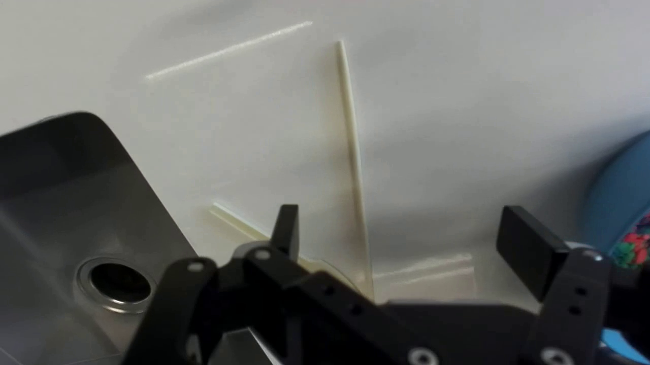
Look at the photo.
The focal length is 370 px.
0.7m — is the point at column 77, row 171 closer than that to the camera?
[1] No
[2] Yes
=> 2
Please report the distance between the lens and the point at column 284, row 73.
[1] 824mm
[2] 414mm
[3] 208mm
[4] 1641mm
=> 3
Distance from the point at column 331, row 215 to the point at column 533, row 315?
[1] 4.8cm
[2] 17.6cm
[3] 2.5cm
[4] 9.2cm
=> 2
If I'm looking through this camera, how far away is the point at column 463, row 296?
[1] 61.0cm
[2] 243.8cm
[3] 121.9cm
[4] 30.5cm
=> 4
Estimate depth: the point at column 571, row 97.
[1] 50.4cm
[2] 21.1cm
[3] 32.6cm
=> 2
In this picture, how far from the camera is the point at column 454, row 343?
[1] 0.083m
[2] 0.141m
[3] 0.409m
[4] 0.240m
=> 1
